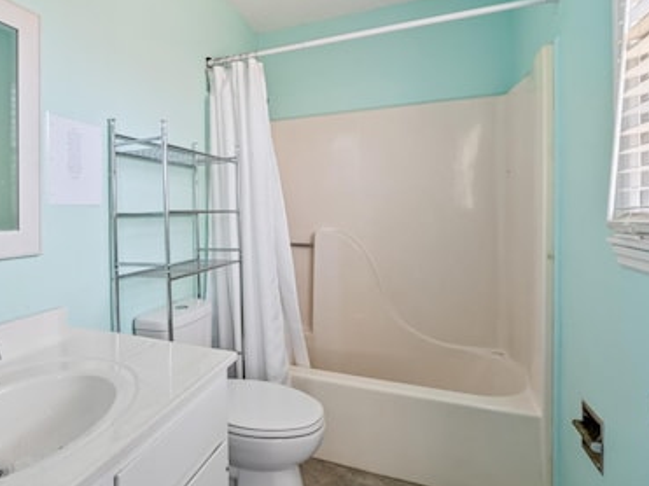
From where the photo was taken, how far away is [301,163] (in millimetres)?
2529

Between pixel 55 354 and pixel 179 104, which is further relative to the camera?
pixel 179 104

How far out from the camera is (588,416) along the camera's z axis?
1.44 metres

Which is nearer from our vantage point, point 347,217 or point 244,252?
point 244,252

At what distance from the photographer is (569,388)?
5.26 ft

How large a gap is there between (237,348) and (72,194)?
1104mm

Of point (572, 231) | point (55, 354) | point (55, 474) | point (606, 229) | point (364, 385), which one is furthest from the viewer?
point (364, 385)

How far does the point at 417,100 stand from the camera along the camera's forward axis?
2.37 m

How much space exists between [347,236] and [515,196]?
873 mm

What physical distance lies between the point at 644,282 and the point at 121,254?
144 centimetres

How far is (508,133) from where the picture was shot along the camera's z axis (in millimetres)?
2216

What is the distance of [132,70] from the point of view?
4.28 ft

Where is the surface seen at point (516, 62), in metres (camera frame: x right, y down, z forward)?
(0.92, -0.94, 2.18)

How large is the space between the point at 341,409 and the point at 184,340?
795mm

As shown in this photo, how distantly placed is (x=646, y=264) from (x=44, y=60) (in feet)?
5.17

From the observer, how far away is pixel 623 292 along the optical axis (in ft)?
3.90

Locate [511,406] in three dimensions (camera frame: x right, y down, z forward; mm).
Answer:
(659, 602, 1783)

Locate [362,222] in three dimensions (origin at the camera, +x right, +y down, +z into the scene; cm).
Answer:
(18, -14, 248)

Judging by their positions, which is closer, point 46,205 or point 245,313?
point 46,205

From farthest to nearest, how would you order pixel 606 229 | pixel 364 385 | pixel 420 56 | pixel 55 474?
pixel 420 56
pixel 364 385
pixel 606 229
pixel 55 474

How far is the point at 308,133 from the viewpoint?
98.4 inches

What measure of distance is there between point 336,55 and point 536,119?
119cm

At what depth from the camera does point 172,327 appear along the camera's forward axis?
4.54ft
